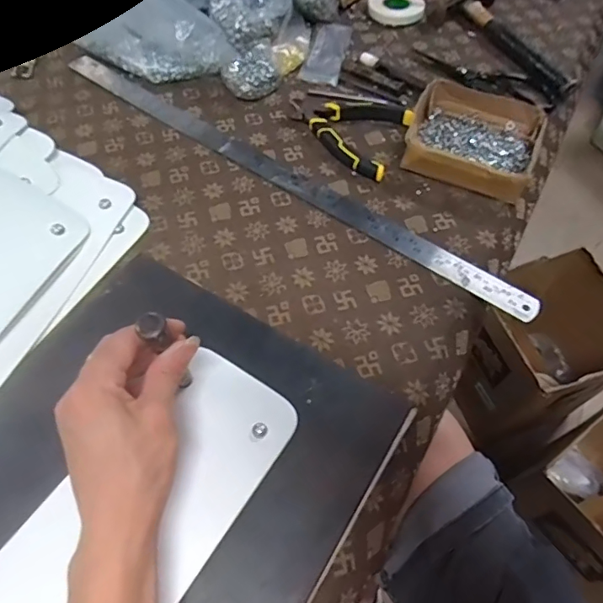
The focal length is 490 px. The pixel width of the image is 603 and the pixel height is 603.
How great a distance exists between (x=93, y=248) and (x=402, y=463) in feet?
1.132

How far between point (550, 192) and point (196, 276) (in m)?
1.466

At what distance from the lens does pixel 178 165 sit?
0.546 m

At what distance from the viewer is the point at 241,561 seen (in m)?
0.336

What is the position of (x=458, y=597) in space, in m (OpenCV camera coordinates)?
(0.144, 0.272, 0.453)

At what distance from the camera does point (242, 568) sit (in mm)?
334

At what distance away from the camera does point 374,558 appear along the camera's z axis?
1.208ft

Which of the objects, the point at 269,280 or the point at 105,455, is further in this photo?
the point at 269,280

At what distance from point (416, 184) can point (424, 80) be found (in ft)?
0.581

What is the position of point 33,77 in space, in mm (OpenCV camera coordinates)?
(-336, -281, 619)

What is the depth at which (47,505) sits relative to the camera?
1.168 feet

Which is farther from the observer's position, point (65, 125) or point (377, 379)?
point (65, 125)

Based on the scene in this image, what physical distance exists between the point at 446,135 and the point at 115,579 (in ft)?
1.731

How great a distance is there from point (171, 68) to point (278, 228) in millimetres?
272

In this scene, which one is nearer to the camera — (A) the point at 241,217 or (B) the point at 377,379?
(B) the point at 377,379

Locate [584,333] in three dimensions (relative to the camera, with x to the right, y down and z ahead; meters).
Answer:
(0.594, 0.066, 1.038)

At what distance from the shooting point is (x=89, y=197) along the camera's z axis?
0.494m

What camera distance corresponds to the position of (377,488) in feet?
1.221

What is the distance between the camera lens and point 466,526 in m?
0.468

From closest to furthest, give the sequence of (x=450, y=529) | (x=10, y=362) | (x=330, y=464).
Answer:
1. (x=330, y=464)
2. (x=10, y=362)
3. (x=450, y=529)

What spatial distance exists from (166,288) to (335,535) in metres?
0.252

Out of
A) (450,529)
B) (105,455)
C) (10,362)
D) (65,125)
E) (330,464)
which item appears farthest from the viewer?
(65,125)

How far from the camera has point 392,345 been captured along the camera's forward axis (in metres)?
0.436
